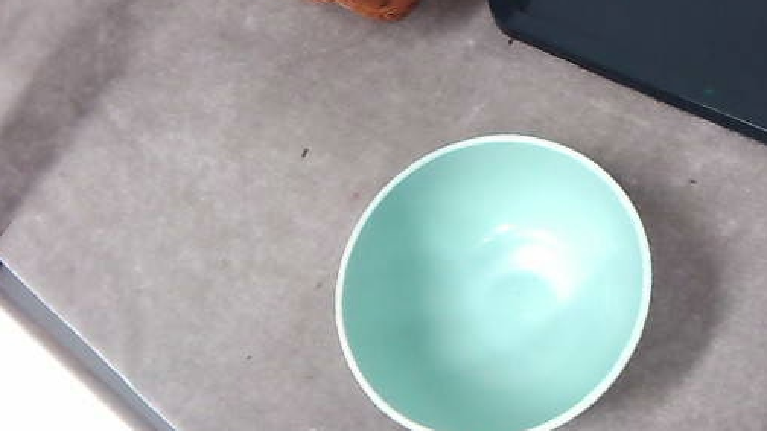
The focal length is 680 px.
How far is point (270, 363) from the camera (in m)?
0.34
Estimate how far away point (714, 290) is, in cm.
27.9
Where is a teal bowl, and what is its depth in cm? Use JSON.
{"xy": [495, 290], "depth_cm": 30.3}
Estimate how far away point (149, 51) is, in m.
0.43
